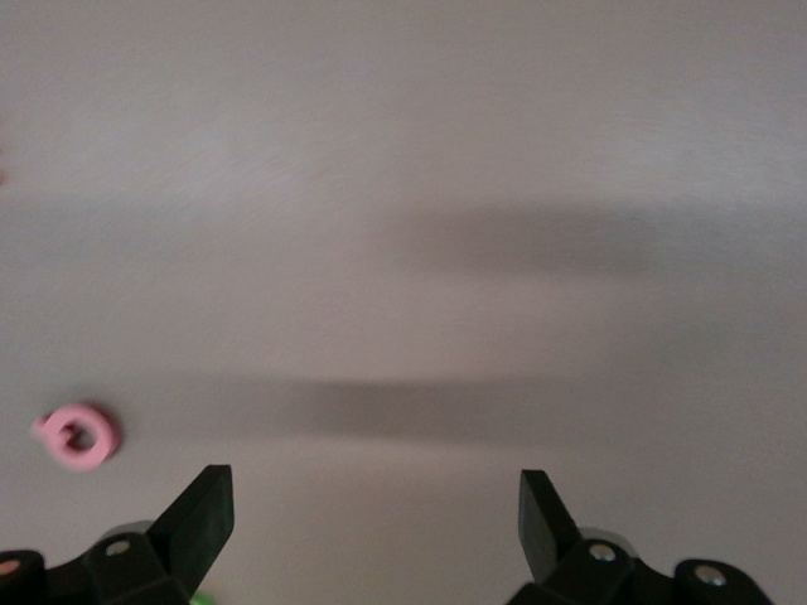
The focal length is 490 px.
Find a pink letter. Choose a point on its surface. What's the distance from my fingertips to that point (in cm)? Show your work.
Where the fingertips would meet: pixel (376, 492), depth ≈ 16.4 cm
Pink letter: pixel (76, 435), depth ≈ 24.7 cm
Forward = object depth - fingertip depth = 24.7 - 16.4 = 8.3 cm
Right of the fingertips ≈ -15.8 cm
Down from the fingertips ≈ 0.3 cm
Distance = √(forward² + right² + down²) = √(8.3² + (-15.8)² + 0.3²) = 17.8 cm
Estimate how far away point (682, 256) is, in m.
0.223
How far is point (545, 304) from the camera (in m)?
0.229
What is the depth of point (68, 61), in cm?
20.9
